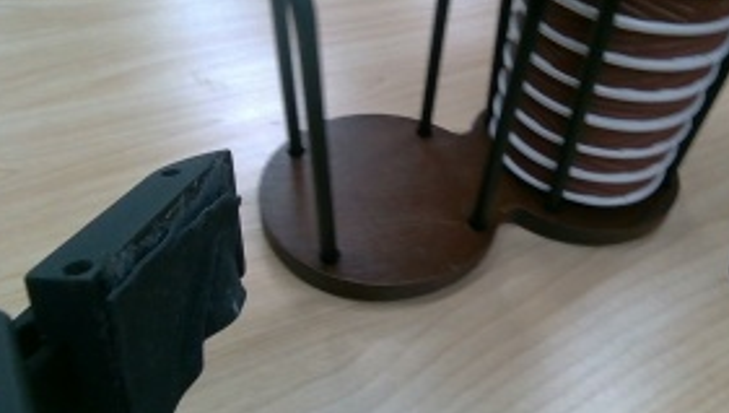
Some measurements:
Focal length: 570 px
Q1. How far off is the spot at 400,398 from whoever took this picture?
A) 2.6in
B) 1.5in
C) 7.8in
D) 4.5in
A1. C)

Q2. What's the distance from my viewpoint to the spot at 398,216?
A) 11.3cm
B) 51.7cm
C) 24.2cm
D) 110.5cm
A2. C)

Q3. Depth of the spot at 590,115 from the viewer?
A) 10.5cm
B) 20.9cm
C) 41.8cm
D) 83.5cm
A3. B)

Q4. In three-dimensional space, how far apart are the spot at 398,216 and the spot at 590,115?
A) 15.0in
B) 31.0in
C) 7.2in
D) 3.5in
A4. D)

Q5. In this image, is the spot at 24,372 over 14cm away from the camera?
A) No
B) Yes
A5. A)

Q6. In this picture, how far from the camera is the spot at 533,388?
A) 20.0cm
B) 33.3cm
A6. A)

